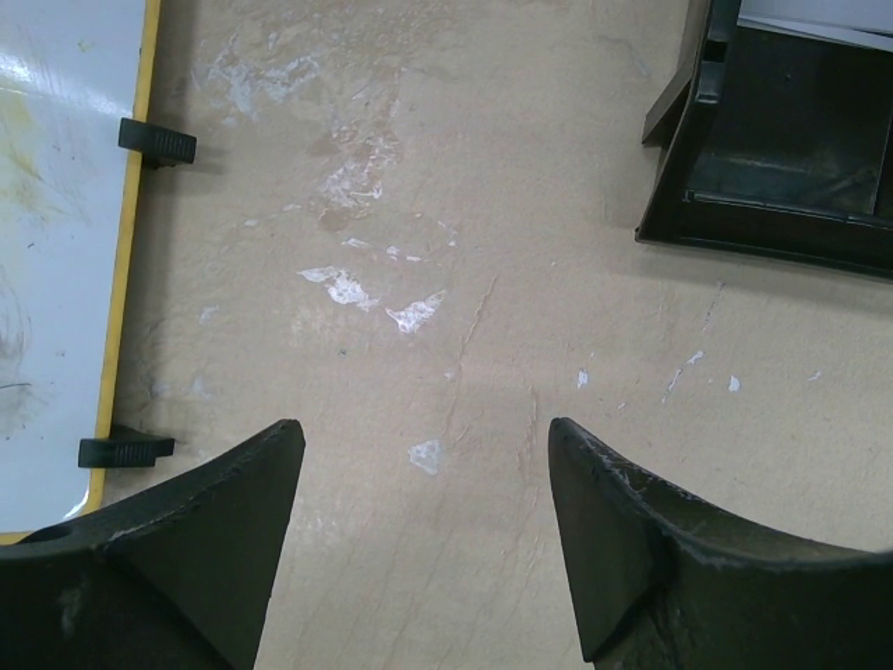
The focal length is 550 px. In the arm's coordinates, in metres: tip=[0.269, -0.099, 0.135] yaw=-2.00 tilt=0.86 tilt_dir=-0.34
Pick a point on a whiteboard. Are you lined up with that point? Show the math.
Whiteboard: pixel (56, 210)
Where the gripper would land if lowered straight down: (459, 396)
Error right in the picture ≈ -0.177 m
Error up in the picture ≈ 0.085 m
Picture right, in the arm's axes = (cos(yaw), sin(yaw)) = (cos(-2.00), sin(-2.00)) = (-0.416, -0.909)
Picture up, in the arm's axes = (-sin(yaw), cos(yaw)) = (0.909, -0.416)
Move = error right · picture right + error up · picture up = -0.177 · (-0.416, -0.909) + 0.085 · (0.909, -0.416) = (0.151, 0.126) m
Goal = tip + move = (0.269, -0.099) + (0.151, 0.126) = (0.420, 0.027) m
Distance to move = √(0.151² + 0.126²) = 0.197 m
Lined up (within 0.02 m)? 0.197 ≥ 0.02, so no
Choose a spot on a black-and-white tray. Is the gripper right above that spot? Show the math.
Black-and-white tray: pixel (782, 224)
Where the gripper would land if lowered straight down: (459, 396)
Error right in the picture ≈ 0.131 m
Error up in the picture ≈ 0.072 m
Picture right, in the arm's axes = (cos(yaw), sin(yaw)) = (cos(-2.00), sin(-2.00)) = (-0.416, -0.909)
Picture up, in the arm's axes = (-sin(yaw), cos(yaw)) = (0.909, -0.416)
Move = error right · picture right + error up · picture up = 0.131 · (-0.416, -0.909) + 0.072 · (0.909, -0.416) = (0.011, -0.149) m
Goal = tip + move = (0.269, -0.099) + (0.011, -0.149) = (0.280, -0.248) m
Distance to move = √(0.011² + (-0.149)²) = 0.149 m
Lined up (within 0.02 m)? 0.149 ≥ 0.02, so no
